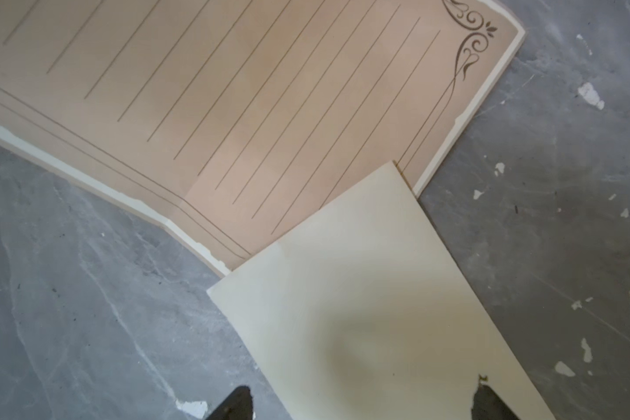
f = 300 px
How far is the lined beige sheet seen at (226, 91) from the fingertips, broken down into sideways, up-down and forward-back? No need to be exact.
left by 0.07m, up by 0.08m, forward by 0.10m
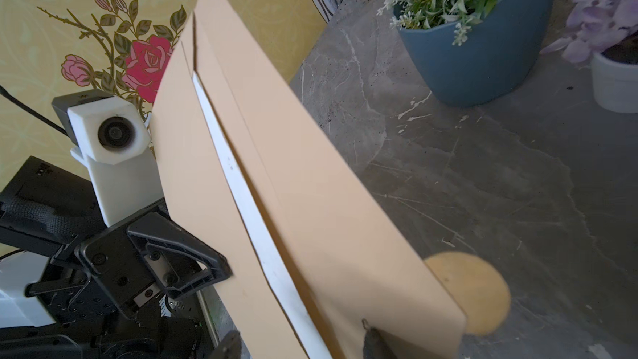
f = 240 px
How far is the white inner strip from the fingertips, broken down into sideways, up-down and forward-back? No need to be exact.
left by 0.01m, up by 0.00m, forward by 0.03m
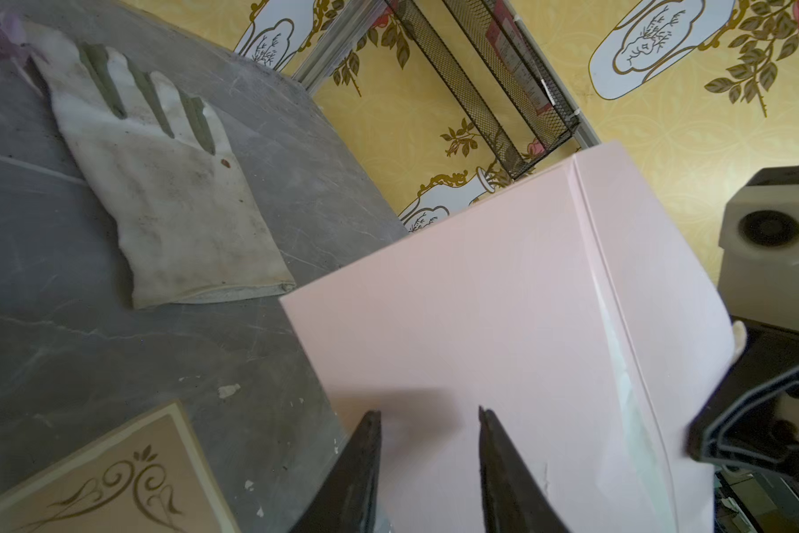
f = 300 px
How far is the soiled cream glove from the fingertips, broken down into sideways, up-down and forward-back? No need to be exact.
left by 0.24m, up by 0.06m, forward by 0.21m
